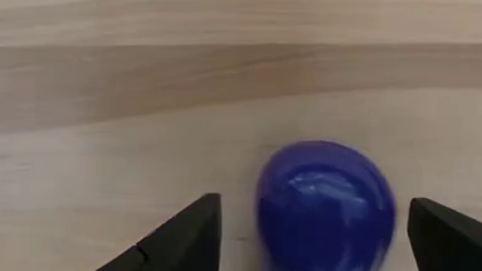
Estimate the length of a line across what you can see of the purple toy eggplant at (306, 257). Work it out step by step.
Real span ≈ 2.9 cm
Endpoints: (263, 251), (377, 269)
Span in pixels = √((377 − 263)² + (269 − 251)²) = 115 px
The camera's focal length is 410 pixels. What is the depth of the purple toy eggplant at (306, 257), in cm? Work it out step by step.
Depth = focal length × real span / span in pixels = 410 × 2.9 / 115 = 10.3 cm
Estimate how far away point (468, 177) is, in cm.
12.4
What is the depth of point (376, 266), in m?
0.10
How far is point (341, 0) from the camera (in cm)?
11.0
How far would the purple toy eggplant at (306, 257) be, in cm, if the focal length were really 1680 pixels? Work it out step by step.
Depth = focal length × real span / span in pixels = 1680 × 2.9 / 115 = 42.4 cm
